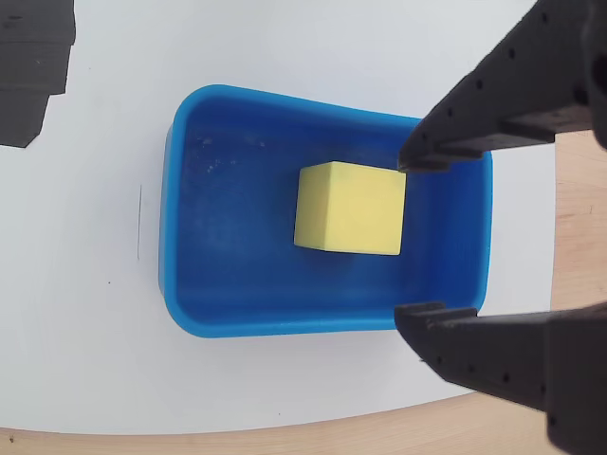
Input: If the camera rolled a full turn around its lens axis, which side of the image would the shallow glossy blue plastic bin located at (195, 238) be on, right or left?
A) left
B) right
Output: A) left
Input: If the camera panned left, would the shallow glossy blue plastic bin located at (195, 238)'s distance from the centre of the view grow?
A) yes
B) no
Output: B) no
